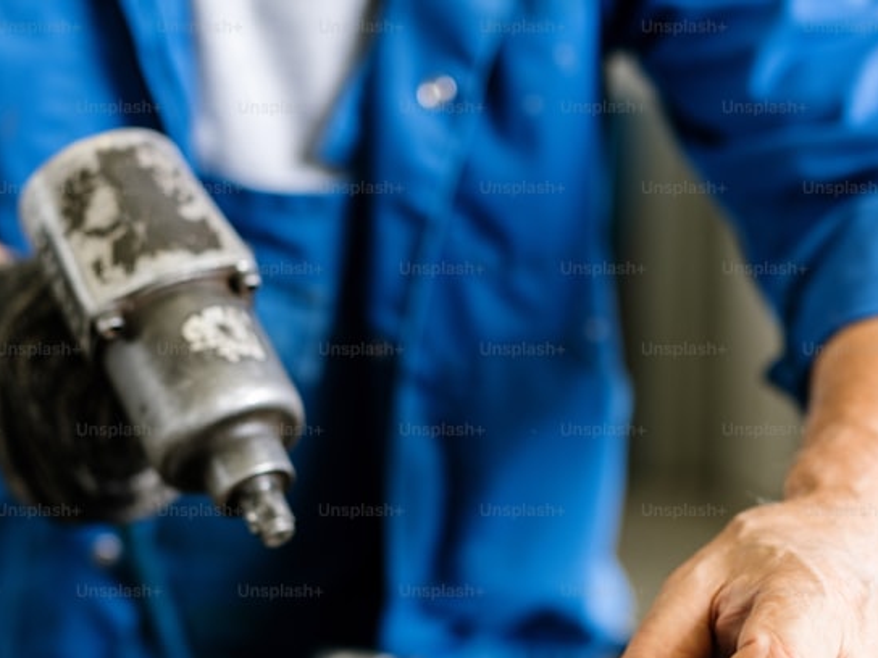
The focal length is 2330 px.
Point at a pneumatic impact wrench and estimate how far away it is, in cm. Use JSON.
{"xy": [168, 320], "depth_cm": 80.2}
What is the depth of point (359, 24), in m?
1.105
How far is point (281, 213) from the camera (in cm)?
110.0
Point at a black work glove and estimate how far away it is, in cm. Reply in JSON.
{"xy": [49, 402], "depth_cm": 86.6}
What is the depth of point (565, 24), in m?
1.096
